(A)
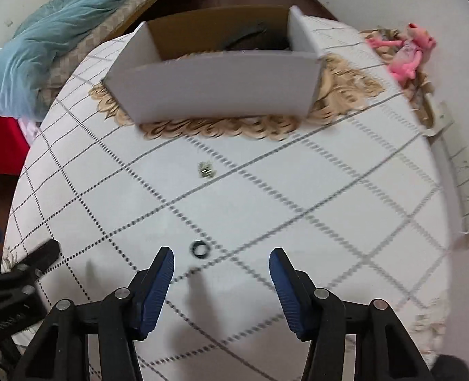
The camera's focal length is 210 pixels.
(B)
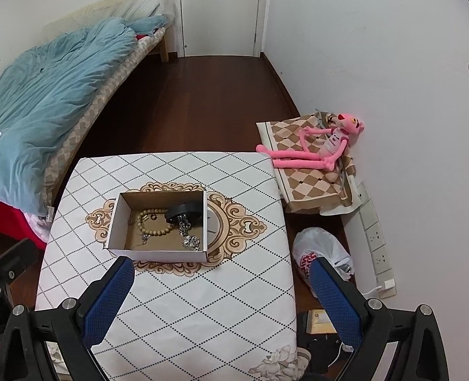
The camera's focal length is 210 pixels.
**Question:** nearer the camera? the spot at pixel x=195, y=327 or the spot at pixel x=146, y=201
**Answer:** Closer: the spot at pixel x=195, y=327

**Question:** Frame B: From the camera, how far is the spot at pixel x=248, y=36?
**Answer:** I'd say 188.9 cm.

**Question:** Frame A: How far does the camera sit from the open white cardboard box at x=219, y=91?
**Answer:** Estimated at 16.1 cm.

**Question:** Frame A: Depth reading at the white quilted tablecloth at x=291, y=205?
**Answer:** Estimated at 15.6 cm.

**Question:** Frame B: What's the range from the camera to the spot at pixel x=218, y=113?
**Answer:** About 139.3 cm.

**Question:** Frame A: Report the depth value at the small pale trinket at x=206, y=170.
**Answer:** The depth is 17.2 cm.

